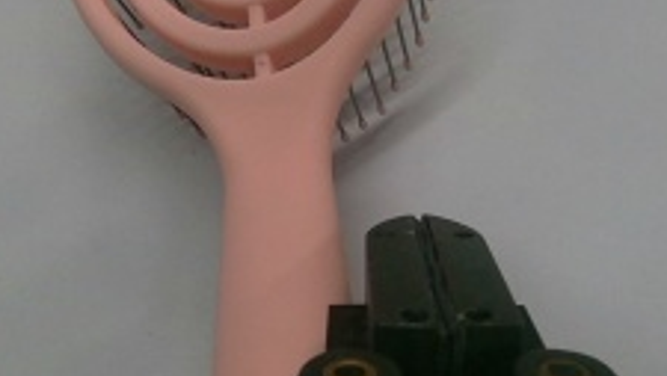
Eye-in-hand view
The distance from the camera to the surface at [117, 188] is 14.3 centimeters.
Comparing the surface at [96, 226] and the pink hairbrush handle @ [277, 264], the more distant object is the surface at [96, 226].
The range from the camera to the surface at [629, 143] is 13.7 centimeters.
